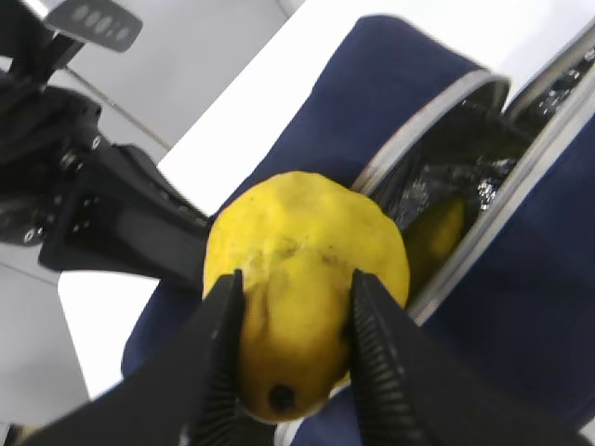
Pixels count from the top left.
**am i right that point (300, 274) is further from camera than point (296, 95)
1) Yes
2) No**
2

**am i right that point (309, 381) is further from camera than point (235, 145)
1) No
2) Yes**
1

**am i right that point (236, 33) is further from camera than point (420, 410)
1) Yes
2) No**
1

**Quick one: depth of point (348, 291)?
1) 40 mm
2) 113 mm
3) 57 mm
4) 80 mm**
2

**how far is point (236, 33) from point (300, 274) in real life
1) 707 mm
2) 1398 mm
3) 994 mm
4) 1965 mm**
3

